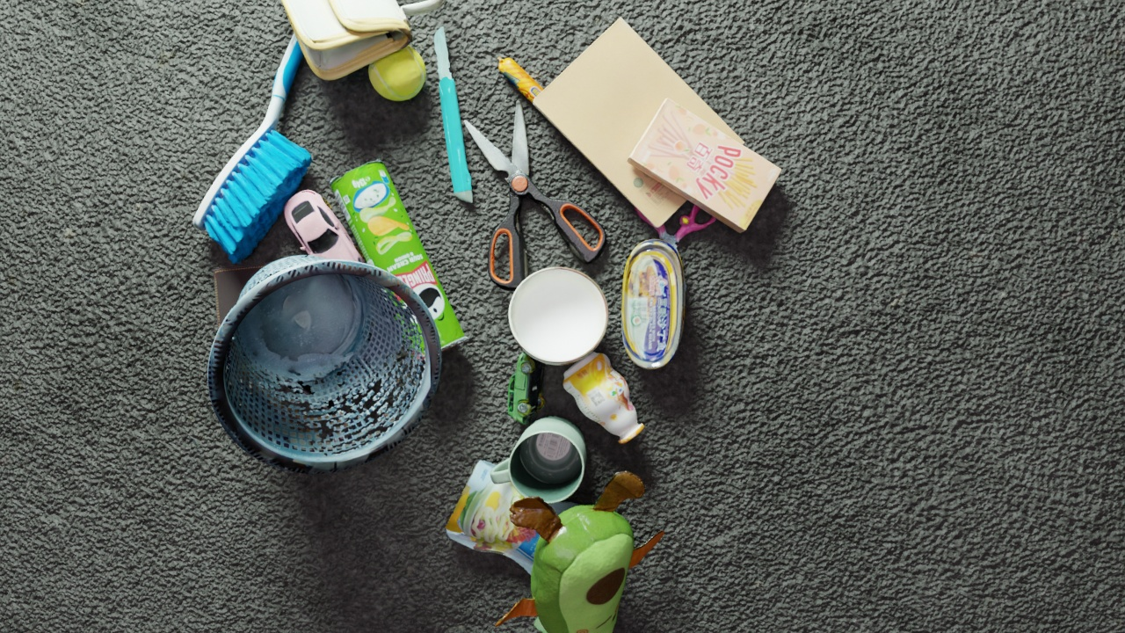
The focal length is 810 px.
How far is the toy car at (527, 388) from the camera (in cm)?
95.8
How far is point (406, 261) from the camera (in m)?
0.912
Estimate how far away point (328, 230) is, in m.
0.953
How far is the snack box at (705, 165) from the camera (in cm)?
91.9
